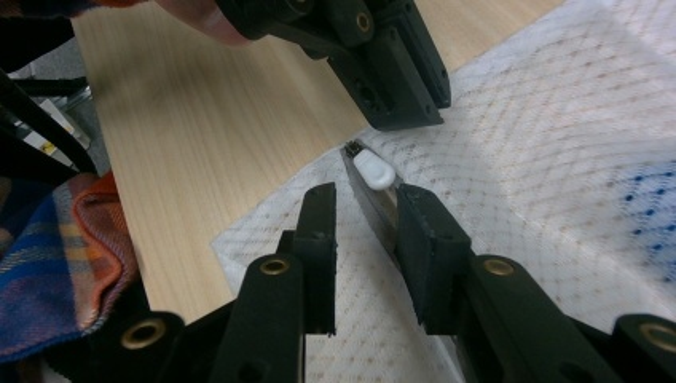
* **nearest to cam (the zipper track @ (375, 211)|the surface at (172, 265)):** the zipper track @ (375, 211)
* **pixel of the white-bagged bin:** no white-bagged bin visible
